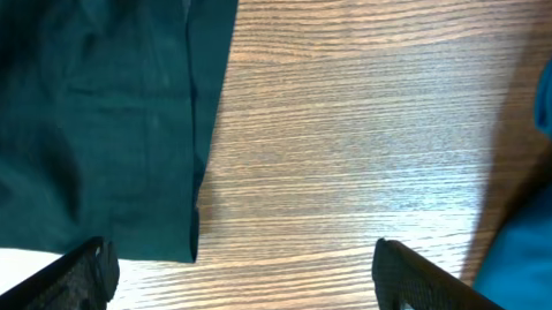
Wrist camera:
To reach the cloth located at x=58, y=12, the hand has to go left.
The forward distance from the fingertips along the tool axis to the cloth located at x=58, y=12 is 13.4 cm.
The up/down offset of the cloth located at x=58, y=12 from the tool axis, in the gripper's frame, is 4.0 cm up.
